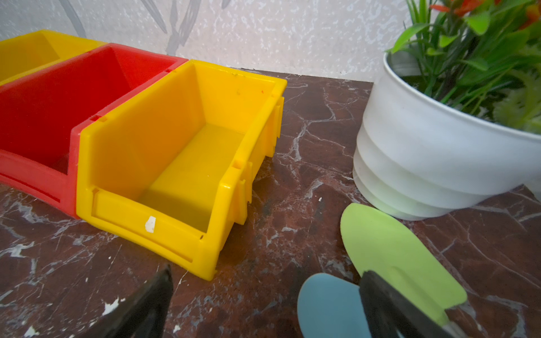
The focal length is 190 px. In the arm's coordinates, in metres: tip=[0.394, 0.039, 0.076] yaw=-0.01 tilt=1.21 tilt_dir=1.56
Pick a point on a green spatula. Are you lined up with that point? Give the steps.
Green spatula: at (395, 248)
Spot straight below the gripper: (259, 306)
Error right in the image ≈ 0.120 m
Error up in the image ≈ 0.038 m
Image right, in the arm's axes = (cos(yaw), sin(yaw)) = (cos(-0.01), sin(-0.01)) = (1.000, -0.010)
Image up, in the arm's axes = (-sin(yaw), cos(yaw)) = (0.010, 1.000)
Move = error right × image right + error up × image up = 0.120 × (1.000, -0.010) + 0.038 × (0.010, 1.000) = (0.120, 0.037) m
New position = tip + move = (0.394, 0.039) + (0.120, 0.037) = (0.514, 0.076) m
Distance to move = √(0.120² + 0.037²) = 0.126 m
Lined up (within 0.02 m)? 0.126 ≥ 0.02, so no
